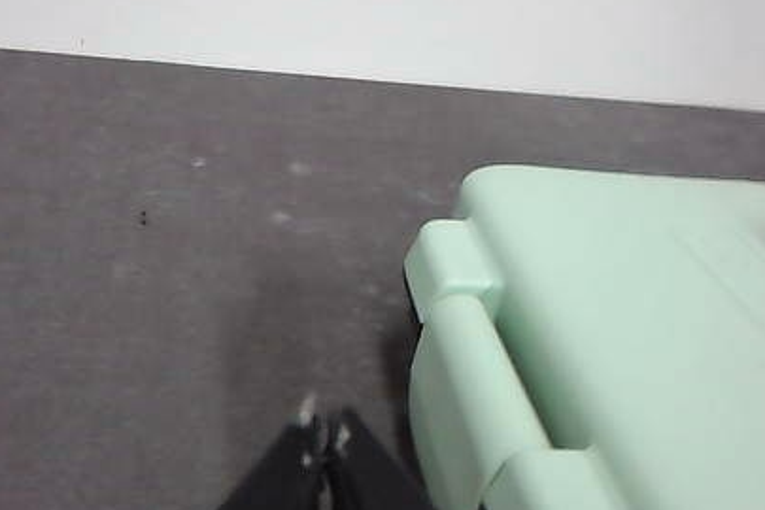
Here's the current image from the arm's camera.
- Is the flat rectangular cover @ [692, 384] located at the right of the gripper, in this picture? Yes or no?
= yes
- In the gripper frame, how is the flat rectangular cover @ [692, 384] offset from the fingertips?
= 3.9 in right, 1.9 in down, 3.5 in forward
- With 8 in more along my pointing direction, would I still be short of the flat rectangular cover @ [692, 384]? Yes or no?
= no
